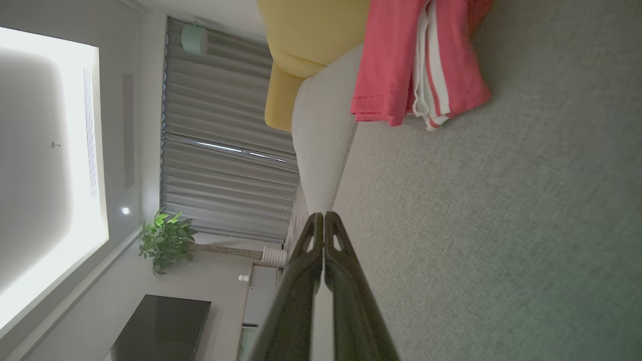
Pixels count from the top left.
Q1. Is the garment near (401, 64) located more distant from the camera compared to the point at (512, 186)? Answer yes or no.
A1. yes

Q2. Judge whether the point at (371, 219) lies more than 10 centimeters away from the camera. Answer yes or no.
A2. yes

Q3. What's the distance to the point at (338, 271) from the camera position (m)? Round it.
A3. From the lens, the point at (338, 271) is about 0.07 meters away.

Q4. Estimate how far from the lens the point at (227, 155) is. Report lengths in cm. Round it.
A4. Along the camera's viewing axis, the point at (227, 155) is 365 centimeters out.

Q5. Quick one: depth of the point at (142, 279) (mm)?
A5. From where the picture was taken, the point at (142, 279) is about 2927 millimeters away.

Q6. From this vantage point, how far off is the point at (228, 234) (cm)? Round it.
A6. The estimated depth of the point at (228, 234) from the camera is 417 centimeters.

